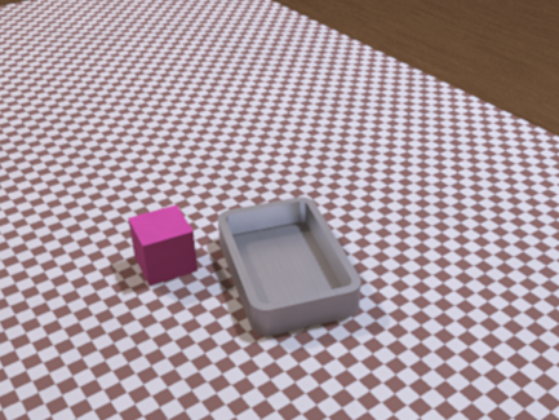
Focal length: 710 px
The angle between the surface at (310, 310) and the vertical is 0°.
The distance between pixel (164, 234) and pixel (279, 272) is 8cm.
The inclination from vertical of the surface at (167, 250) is 0°.
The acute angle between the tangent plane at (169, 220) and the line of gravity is 90°.
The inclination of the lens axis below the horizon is 35°.
